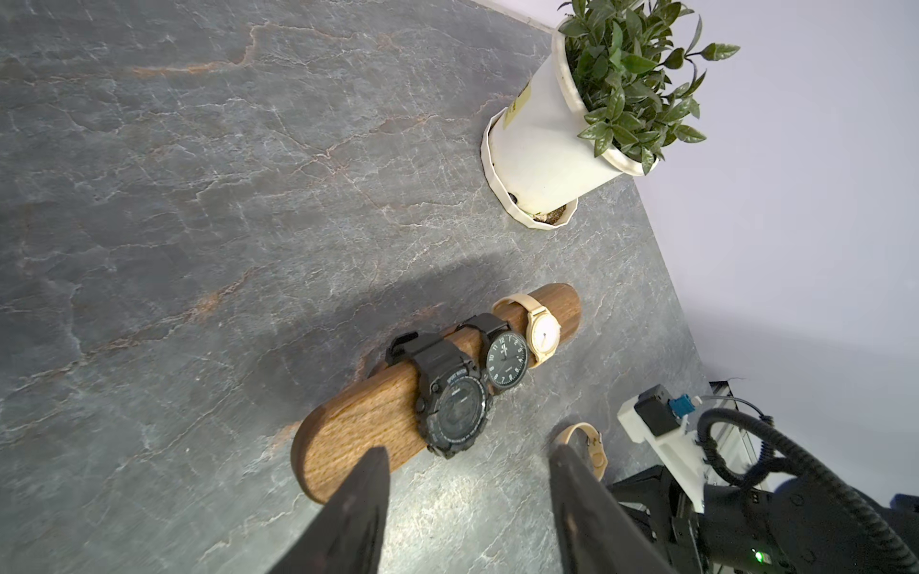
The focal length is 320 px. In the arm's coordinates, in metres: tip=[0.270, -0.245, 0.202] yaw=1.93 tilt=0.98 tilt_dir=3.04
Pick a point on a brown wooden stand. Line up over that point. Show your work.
Brown wooden stand: pixel (368, 417)
Where the gripper would land: (359, 445)
Offset right in the picture ≈ 0.003 m
Offset up in the picture ≈ 0.014 m
Picture right, in the arm's axes = (cos(yaw), sin(yaw)) = (cos(1.93), sin(1.93)) = (-0.352, 0.936)
Picture up, in the arm's axes = (-sin(yaw), cos(yaw)) = (-0.936, -0.352)
Move = offset right * picture right + offset up * picture up = 0.003 * (-0.352, 0.936) + 0.014 * (-0.936, -0.352) = (-0.014, -0.002) m
New position = tip + move = (0.270, -0.245) + (-0.014, -0.002) = (0.256, -0.247) m
Distance to move = sqrt((-0.014)^2 + (-0.002)^2) = 0.014 m
Already lined up (within 0.02 m)? 0.014 < 0.02, so yes
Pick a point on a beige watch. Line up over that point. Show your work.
Beige watch: pixel (543, 329)
Where the gripper would land: (359, 445)
Offset right in the picture ≈ 0.133 m
Offset up in the picture ≈ 0.074 m
Picture right, in the arm's axes = (cos(yaw), sin(yaw)) = (cos(1.93), sin(1.93)) = (-0.352, 0.936)
Picture up, in the arm's axes = (-sin(yaw), cos(yaw)) = (-0.936, -0.352)
Move = offset right * picture right + offset up * picture up = 0.133 * (-0.352, 0.936) + 0.074 * (-0.936, -0.352) = (-0.116, 0.098) m
New position = tip + move = (0.270, -0.245) + (-0.116, 0.098) = (0.154, -0.147) m
Distance to move = sqrt((-0.116)^2 + 0.098^2) = 0.152 m
Already lined up (within 0.02 m)? 0.152 >= 0.02, so no
